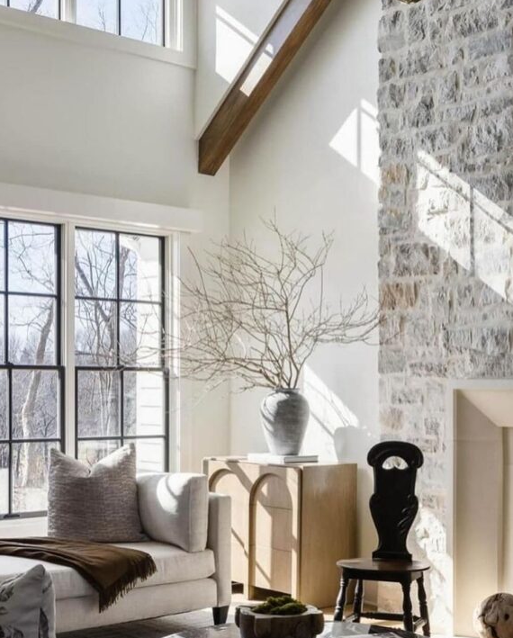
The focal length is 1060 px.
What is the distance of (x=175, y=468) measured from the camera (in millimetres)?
6870

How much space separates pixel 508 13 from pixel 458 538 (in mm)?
2626

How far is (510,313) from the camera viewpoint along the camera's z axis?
16.8 ft

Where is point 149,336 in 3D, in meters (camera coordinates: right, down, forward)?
(-0.68, 0.12, 6.83)

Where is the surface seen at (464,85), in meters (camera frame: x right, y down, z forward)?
(1.07, -1.19, 5.39)

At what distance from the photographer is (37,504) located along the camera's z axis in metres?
6.26

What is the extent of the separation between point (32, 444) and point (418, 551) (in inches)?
92.3

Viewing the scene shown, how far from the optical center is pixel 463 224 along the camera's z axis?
5383 millimetres

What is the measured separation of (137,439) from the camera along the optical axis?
6.78 metres

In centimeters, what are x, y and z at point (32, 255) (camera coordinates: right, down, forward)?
(-132, -38, 632)

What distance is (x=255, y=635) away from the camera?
10.9 ft

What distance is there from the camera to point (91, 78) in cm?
654

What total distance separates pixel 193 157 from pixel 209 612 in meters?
2.95

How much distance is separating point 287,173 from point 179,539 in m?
2.59

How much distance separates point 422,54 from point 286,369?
211 cm

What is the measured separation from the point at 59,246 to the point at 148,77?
50.5 inches

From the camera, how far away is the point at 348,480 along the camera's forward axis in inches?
239

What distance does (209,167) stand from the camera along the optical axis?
279 inches

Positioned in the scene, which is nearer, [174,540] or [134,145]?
[174,540]

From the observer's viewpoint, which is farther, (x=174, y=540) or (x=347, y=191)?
(x=347, y=191)

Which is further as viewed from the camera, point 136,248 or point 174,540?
point 136,248
